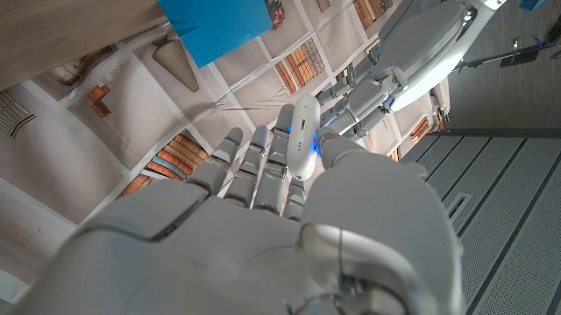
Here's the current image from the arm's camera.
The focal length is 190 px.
How far is the spot at pixel (317,92) from me, looking through this camera? Round it.
Around 28 inches

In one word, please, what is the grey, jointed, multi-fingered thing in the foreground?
Hand

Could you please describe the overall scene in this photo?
Two grey and white robotic hands are working over a surface covered with a printed cloth, and a small white rounded device is held near the fingers. A flat bright sheet of blue material lies on the cloth near the top. A grey panel with dark lines is visible at the right, with the floor behind it.

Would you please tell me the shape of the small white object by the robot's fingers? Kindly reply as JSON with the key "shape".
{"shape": "elongated oval"}

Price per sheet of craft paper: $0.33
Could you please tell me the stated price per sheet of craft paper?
$0.33 per sheet

Depth estimate for the blue origami paper sheet seen at (215,25), please. Round it.
Around 17 inches

Need to know if the spot at pixel (68,224) is further from the camera than the spot at pixel (507,185). Answer yes or no.
No

Give the 3D distance separating the blue origami paper sheet seen at (215,25) and the spot at pixel (68,25). Round it.
Around 10 inches

